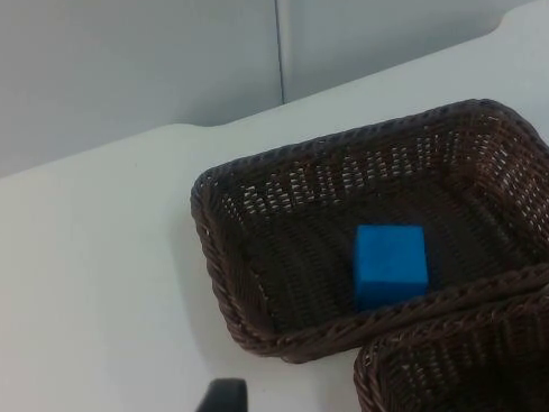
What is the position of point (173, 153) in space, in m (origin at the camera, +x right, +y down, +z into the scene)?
(-0.103, -0.054, 0.703)

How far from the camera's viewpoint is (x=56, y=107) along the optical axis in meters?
0.666

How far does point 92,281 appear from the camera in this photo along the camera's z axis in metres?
0.597

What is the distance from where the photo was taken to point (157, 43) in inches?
26.22

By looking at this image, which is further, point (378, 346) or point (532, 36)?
point (532, 36)

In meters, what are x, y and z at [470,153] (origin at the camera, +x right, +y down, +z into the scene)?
(0.176, -0.047, 0.625)

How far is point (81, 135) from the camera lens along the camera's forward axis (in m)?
0.699

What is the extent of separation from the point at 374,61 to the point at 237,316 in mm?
430

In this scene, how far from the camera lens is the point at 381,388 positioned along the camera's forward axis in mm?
448

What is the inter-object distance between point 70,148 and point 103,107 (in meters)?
0.058

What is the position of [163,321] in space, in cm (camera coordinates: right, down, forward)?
(-9.2, 9.6, 56.4)

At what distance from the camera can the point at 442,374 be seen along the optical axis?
1.605ft

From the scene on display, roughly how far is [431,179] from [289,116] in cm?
17.6

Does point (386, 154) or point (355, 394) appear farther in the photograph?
point (386, 154)

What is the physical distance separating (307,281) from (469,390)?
0.151 metres

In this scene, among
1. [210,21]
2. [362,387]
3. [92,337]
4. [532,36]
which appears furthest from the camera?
[532,36]

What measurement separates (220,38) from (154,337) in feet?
1.013

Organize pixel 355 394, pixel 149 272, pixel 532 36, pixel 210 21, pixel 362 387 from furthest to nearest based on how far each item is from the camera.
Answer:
pixel 532 36 > pixel 210 21 > pixel 149 272 > pixel 355 394 > pixel 362 387

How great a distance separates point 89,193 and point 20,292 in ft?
0.401

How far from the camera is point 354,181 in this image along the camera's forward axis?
2.013 ft

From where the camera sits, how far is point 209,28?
0.679 m

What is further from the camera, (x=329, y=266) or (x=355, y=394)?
(x=329, y=266)

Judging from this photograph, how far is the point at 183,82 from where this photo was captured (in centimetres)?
70.9
